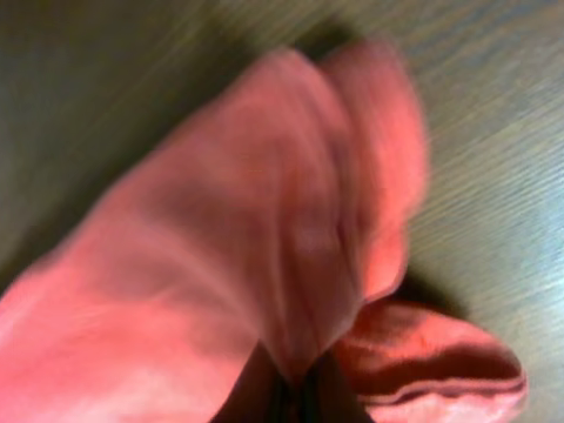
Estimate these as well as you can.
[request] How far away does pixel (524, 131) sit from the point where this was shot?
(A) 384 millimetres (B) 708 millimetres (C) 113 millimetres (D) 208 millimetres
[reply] (C)
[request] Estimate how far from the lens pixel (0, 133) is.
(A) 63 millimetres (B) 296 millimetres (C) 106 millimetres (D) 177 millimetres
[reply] (D)
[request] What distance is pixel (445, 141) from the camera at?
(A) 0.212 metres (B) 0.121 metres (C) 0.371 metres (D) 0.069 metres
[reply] (B)
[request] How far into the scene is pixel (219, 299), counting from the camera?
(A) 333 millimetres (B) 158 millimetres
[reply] (B)
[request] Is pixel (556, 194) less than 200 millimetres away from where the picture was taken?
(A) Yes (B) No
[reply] (A)
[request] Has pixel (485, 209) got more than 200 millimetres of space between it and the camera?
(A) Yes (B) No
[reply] (B)
